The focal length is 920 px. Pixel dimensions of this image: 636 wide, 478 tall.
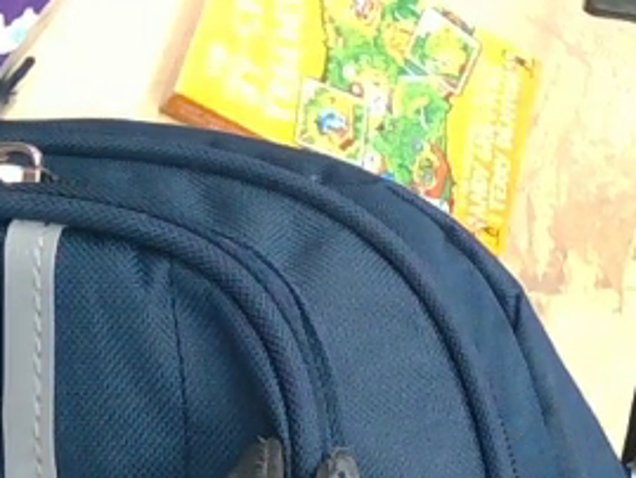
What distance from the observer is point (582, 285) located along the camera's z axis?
0.563m

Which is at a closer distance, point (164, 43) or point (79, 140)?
point (79, 140)

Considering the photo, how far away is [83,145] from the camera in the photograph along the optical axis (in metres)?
0.186

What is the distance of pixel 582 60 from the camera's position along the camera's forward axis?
632 mm

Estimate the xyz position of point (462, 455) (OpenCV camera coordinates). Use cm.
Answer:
(2.7, 4.1, 17.0)

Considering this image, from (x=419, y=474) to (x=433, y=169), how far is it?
348 mm

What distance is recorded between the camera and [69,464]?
0.154 m

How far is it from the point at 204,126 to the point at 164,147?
11.09 inches

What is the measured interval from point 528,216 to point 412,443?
41.2cm

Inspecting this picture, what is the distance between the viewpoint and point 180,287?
16.3 cm

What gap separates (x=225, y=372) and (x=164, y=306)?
1.6 centimetres

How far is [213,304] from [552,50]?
0.508 metres

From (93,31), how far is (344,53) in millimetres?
128

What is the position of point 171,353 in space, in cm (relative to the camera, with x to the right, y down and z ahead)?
(-2.5, 2.0, 16.1)

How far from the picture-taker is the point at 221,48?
0.458m

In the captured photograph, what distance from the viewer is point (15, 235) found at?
16.0cm

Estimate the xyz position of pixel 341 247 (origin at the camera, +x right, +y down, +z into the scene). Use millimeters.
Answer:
(5, 2, 178)

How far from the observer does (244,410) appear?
0.158 m

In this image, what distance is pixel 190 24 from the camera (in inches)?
19.00
